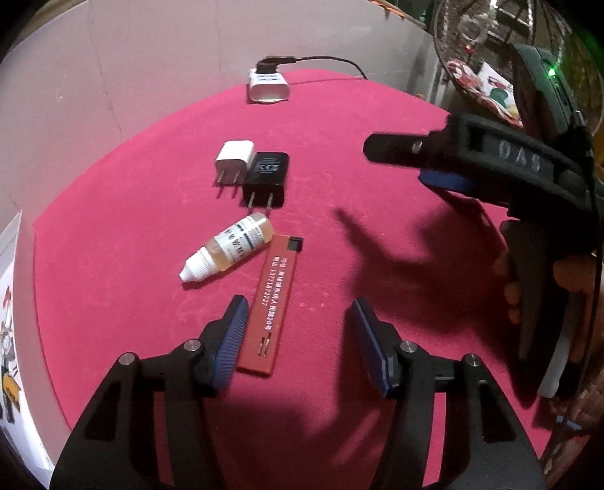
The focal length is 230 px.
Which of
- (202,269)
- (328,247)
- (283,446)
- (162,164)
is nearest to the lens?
(283,446)

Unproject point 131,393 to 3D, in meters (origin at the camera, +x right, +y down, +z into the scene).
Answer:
(-0.052, 0.045, 0.047)

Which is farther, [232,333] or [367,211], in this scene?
[367,211]

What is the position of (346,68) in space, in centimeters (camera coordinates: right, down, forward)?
(14.2, -53.2, 53.1)

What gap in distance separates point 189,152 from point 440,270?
0.832ft

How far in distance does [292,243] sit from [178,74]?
0.329 metres

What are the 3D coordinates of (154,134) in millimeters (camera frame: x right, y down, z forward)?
(-194, -152, 243)

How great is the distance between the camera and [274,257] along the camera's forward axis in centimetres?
13.4

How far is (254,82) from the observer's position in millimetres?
264

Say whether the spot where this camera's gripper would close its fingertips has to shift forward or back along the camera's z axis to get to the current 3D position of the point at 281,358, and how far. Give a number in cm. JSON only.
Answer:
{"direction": "back", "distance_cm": 2.1}

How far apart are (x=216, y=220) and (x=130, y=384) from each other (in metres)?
0.126

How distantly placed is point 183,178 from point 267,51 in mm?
348

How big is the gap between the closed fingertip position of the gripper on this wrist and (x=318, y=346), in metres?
0.026

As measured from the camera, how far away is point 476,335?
0.113m

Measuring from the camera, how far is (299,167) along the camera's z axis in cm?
19.6

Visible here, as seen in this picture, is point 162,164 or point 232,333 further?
point 162,164

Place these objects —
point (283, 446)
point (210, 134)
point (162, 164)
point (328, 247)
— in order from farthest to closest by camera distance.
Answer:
1. point (210, 134)
2. point (162, 164)
3. point (328, 247)
4. point (283, 446)

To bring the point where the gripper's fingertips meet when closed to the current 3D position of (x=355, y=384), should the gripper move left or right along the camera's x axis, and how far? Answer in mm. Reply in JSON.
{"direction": "right", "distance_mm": 29}

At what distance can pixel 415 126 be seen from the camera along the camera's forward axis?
0.267 metres

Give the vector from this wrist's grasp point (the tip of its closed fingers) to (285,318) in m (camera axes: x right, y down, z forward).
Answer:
(-0.007, 0.003, -0.010)

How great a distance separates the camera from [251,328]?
11.2 centimetres

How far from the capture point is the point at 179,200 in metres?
0.171

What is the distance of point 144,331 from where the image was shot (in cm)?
11.1

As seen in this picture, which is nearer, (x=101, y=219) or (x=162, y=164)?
(x=101, y=219)

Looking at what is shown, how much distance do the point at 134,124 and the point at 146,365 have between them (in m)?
0.334

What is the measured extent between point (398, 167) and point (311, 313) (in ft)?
0.548

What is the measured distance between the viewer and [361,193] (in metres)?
0.180
